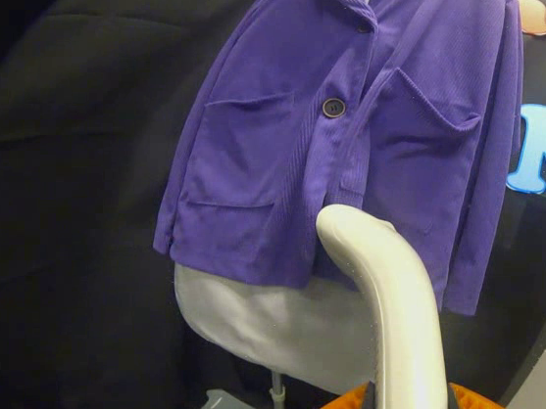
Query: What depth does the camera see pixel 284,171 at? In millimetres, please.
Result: 322 mm
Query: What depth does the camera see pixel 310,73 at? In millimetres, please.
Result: 325 mm
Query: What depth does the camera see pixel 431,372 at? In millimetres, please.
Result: 96 mm
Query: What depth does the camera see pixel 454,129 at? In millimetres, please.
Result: 241 mm
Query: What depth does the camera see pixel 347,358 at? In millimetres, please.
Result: 294 mm
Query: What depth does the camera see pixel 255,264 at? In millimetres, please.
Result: 335 mm
